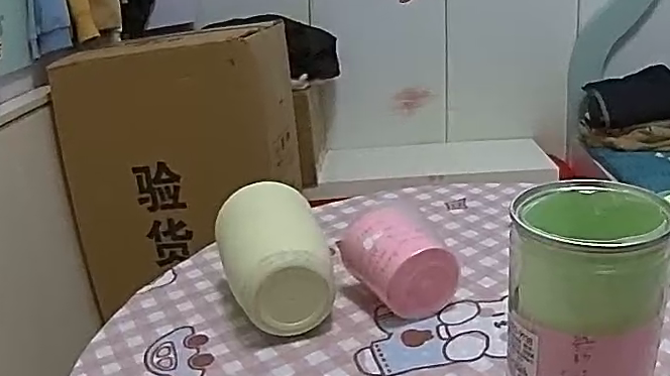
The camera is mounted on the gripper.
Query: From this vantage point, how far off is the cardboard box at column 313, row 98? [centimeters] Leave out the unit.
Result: 157.2
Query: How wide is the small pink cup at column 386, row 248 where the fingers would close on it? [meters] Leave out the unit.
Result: 0.054
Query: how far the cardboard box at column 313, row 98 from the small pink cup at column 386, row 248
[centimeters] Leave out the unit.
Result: 123.4
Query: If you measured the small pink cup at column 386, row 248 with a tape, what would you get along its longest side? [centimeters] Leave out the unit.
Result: 8.5
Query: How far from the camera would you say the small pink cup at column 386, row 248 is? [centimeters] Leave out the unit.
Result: 41.0
